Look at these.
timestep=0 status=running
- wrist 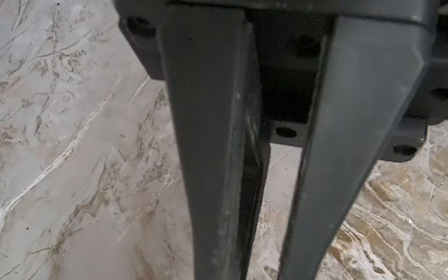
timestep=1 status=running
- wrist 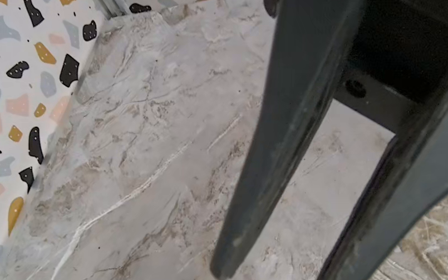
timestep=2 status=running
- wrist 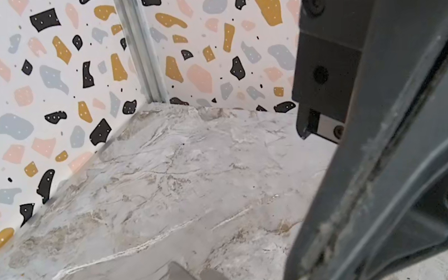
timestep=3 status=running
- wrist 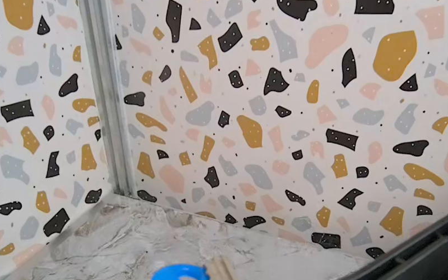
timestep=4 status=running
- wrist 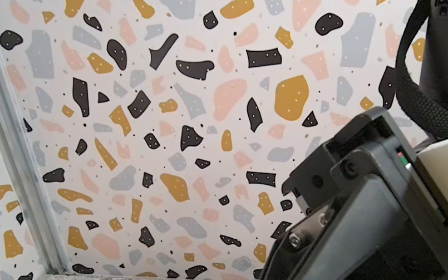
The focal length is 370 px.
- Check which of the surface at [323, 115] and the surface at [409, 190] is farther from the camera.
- The surface at [323, 115].
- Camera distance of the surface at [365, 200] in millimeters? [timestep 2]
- 68 millimetres.
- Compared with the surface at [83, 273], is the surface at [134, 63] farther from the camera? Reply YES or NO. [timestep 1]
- YES.
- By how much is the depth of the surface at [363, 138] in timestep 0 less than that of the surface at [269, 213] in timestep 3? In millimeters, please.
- 645 millimetres.
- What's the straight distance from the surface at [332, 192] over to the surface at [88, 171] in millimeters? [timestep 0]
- 418 millimetres.
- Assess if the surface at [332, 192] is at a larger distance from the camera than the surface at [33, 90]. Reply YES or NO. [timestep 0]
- NO.
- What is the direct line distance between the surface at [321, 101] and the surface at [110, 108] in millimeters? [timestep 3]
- 399 millimetres.
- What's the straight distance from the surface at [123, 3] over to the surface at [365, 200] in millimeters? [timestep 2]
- 800 millimetres.
